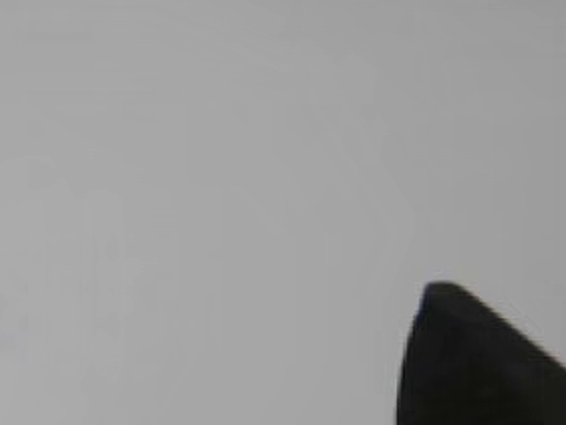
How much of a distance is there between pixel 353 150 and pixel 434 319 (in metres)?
0.305

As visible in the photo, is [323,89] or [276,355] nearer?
[276,355]

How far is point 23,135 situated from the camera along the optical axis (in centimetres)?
39.5

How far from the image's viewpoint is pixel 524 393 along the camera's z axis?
0.318 feet

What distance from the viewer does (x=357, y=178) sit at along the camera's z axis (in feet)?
1.338

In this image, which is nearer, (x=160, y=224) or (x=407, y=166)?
(x=160, y=224)

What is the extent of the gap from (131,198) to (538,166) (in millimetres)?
169

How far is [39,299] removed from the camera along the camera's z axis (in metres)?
0.354

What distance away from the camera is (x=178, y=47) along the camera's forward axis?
1.432ft

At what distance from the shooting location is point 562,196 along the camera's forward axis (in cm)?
41.7

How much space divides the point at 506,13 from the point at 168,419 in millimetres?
260

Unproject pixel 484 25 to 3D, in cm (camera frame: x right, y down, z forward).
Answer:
(9.2, -8.7, 47.1)

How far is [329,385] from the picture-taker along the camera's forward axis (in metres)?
0.352

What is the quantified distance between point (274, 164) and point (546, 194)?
11.0 cm

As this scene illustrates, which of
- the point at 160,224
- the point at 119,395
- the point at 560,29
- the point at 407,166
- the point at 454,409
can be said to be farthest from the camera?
the point at 560,29

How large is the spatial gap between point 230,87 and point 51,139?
0.269 feet

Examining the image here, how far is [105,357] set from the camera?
0.344 m

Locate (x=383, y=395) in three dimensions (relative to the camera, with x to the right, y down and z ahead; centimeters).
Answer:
(3.4, 6.3, 35.3)

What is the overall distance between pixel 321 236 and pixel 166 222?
0.198ft

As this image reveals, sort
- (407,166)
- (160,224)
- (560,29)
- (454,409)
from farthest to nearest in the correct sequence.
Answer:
(560,29) > (407,166) > (160,224) > (454,409)

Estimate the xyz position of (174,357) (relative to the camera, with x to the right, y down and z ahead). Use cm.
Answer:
(-3.8, 5.1, 34.8)

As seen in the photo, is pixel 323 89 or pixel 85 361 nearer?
pixel 85 361

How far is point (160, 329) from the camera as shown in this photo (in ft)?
1.162
